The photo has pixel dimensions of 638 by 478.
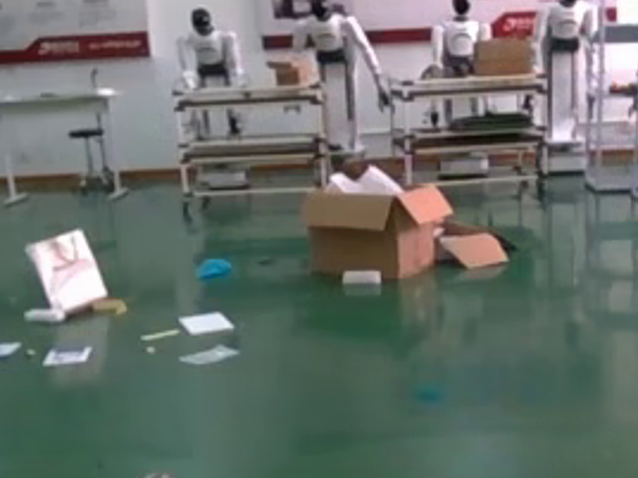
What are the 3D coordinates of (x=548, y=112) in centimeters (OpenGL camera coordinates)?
(174.9, 95.1, -712.1)

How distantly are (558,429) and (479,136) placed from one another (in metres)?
4.057

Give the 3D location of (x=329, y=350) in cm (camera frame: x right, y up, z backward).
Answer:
(4.7, -46.4, -383.4)

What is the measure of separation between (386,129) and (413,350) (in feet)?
12.330

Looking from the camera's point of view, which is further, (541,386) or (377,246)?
(377,246)

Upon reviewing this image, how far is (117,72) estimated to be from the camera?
7451 mm

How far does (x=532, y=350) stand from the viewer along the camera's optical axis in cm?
373.0

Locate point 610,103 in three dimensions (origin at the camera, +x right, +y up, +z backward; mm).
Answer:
(2266, 1049, -7242)

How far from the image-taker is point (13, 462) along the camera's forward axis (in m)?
2.944

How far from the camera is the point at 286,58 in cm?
732.9

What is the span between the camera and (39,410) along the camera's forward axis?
3.362 metres

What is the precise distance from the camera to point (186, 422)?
317.6cm

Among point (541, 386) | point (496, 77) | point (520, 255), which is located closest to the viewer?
point (541, 386)

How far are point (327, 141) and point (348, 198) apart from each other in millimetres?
2419

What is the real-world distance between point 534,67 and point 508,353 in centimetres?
396.8

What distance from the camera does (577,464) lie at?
272.7 centimetres

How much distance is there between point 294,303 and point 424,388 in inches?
50.70

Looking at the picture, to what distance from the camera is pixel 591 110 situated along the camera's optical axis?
23.700 feet

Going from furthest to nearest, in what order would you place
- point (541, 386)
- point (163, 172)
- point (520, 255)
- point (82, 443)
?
point (163, 172) > point (520, 255) > point (541, 386) > point (82, 443)

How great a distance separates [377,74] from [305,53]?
57.9 cm

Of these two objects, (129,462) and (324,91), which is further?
(324,91)

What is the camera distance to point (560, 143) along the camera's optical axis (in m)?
7.291

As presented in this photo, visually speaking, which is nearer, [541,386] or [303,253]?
[541,386]
